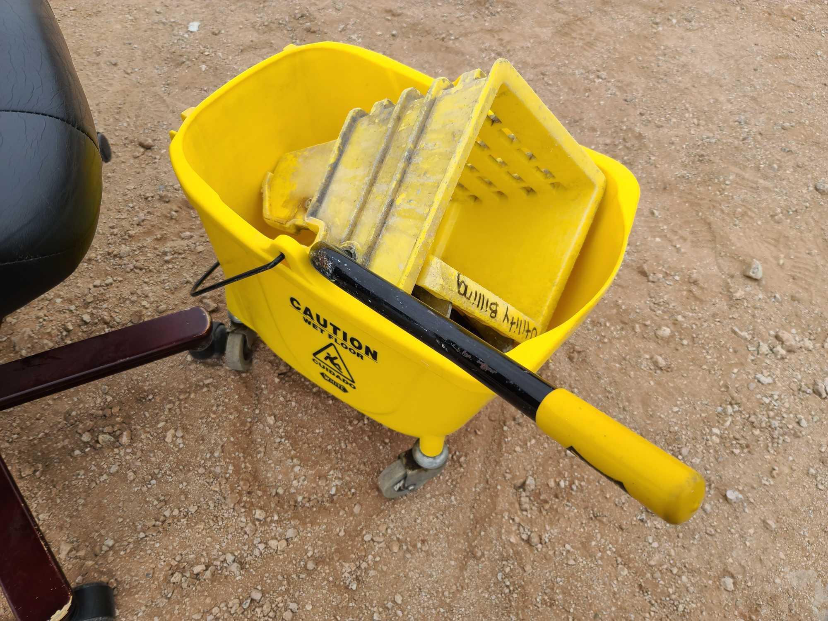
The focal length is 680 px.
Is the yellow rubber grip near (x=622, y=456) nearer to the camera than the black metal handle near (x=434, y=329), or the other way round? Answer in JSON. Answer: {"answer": "yellow rubber grip"}
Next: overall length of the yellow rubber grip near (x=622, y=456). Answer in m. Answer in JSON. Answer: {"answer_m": 0.121}
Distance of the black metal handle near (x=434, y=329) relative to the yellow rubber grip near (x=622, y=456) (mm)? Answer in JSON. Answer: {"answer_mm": 160}
